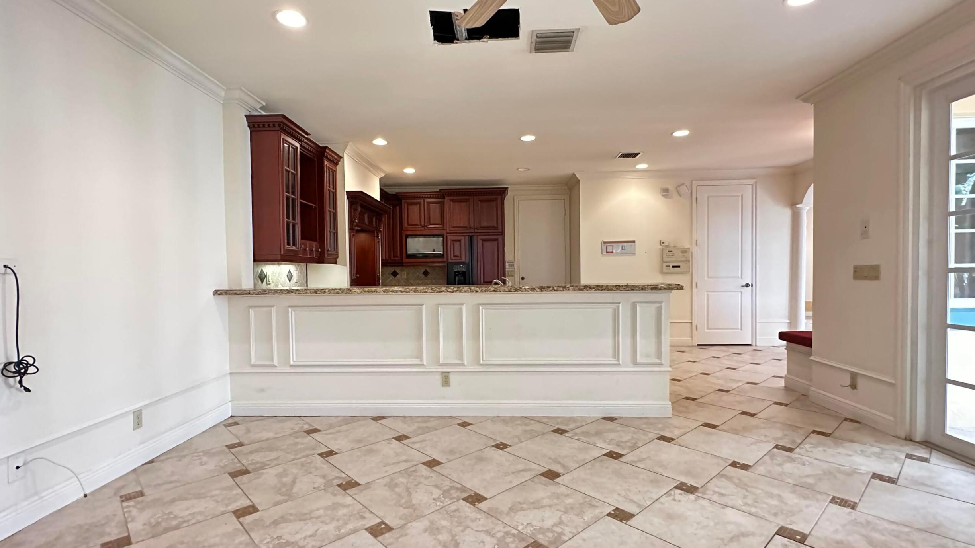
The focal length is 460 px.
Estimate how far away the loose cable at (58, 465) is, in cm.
234.6
